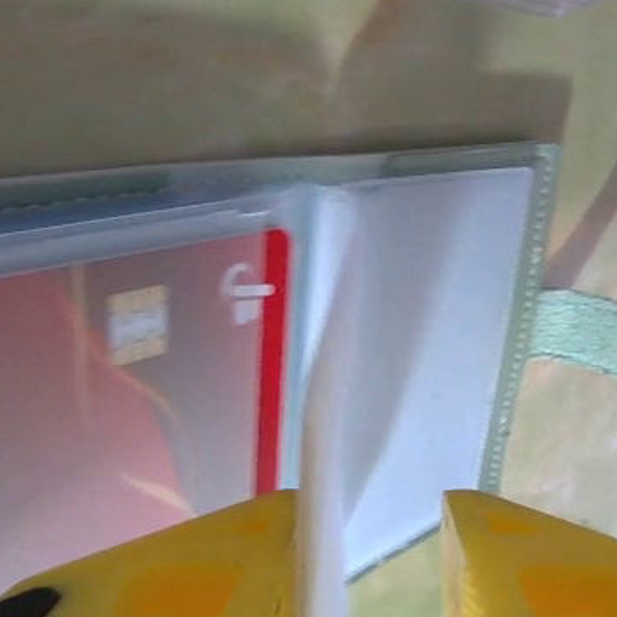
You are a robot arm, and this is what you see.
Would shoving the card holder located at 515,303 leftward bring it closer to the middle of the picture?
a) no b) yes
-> b
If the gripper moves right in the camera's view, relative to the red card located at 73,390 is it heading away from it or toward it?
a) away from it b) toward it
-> a
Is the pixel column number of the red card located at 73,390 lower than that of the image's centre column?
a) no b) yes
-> b
